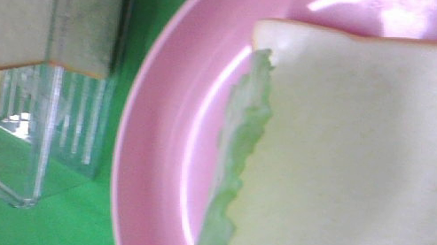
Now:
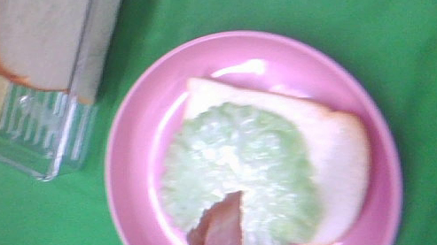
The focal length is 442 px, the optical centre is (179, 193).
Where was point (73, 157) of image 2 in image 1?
[83, 159]
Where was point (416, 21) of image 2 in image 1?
out of view
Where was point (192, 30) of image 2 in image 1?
out of view
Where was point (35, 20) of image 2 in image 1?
out of view
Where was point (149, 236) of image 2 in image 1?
out of view
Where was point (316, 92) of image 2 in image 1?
out of view
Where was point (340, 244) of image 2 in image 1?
out of view
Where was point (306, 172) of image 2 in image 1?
out of view
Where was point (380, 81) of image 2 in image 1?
out of view
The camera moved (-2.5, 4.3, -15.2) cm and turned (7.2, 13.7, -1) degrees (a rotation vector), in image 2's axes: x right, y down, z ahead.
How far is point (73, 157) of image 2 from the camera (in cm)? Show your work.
Same point in image 1: (83, 159)
Lens distortion: small
With the camera's turn undone = (83, 159) rotated by (-7.2, -13.7, 1) degrees = (-36, 212)
Shift in x = -36 - 73 = -109 px
Pixels from centre = -36 - 179 = -215 px
Depth = (focal length * move right - pixels from centre * move ahead) / shift = (442 * (-2.5) - (-215) * (-15.2)) / (-109) = (-1105 - 3268) / (-109) = -4373 / (-109) = 40.1 cm
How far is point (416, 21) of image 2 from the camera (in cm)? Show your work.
Same point in image 1: out of view, so can't triangulate
Depth by eye ~ 29.2 cm
